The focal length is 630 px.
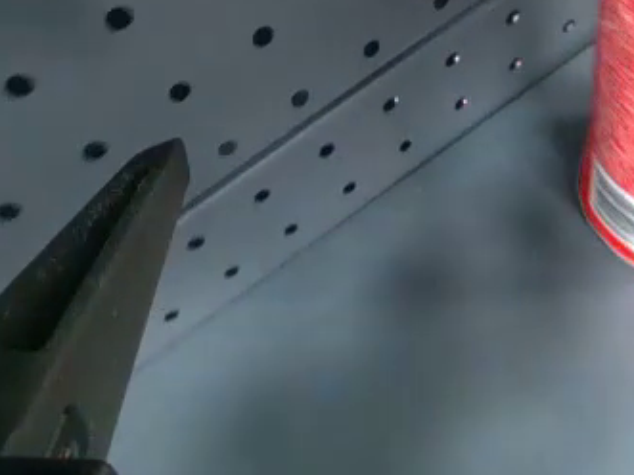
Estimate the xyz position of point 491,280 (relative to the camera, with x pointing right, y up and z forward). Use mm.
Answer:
(58, -14, 204)

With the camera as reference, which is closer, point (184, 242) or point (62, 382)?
point (62, 382)

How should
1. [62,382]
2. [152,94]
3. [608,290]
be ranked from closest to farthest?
[62,382] < [152,94] < [608,290]

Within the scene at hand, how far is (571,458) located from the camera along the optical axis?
17.1 cm

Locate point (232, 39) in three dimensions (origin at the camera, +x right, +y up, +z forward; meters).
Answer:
(-0.020, 0.048, 0.153)

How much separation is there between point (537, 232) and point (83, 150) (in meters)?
0.141

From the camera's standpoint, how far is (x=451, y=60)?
20.0cm

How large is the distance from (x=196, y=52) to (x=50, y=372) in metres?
0.092

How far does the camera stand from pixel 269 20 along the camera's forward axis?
0.154 meters

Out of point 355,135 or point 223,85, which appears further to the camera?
point 355,135

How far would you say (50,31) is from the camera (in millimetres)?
131

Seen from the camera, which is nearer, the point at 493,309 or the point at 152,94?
the point at 152,94

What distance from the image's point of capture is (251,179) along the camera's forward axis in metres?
0.190

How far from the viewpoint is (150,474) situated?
0.206m

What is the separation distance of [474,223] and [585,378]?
0.206 feet

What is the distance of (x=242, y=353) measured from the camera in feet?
0.711

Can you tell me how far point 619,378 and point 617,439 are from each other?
0.018 metres

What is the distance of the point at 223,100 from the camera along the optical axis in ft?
0.542

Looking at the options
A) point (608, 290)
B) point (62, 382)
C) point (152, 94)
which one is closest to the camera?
point (62, 382)

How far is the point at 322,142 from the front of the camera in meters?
0.195

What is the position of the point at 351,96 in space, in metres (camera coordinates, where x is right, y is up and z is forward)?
(0.011, 0.042, 0.187)

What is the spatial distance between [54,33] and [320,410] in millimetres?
130

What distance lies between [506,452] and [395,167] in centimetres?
10.1
